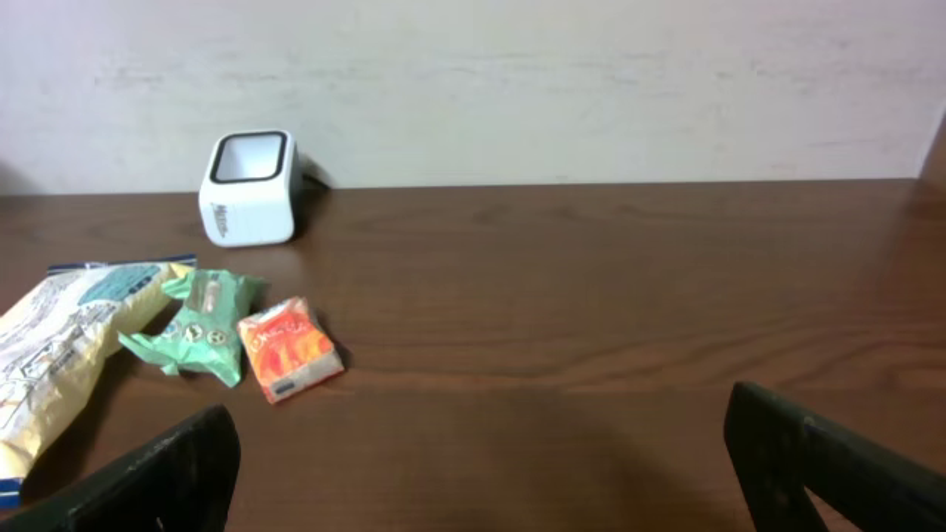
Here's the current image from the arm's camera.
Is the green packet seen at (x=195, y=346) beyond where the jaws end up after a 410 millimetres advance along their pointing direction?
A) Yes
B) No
B
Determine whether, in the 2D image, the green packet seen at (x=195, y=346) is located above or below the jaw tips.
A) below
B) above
B
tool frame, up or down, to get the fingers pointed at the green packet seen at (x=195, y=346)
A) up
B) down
B
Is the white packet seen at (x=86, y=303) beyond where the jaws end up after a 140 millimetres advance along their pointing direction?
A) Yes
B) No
A
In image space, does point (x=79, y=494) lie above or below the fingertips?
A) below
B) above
A
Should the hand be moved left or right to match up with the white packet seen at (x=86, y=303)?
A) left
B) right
A
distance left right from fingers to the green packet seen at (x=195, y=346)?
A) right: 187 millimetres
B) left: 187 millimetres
B
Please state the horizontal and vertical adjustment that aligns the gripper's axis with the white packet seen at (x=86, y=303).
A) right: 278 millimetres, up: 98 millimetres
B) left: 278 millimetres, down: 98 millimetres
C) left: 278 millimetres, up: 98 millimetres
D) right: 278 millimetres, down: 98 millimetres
B
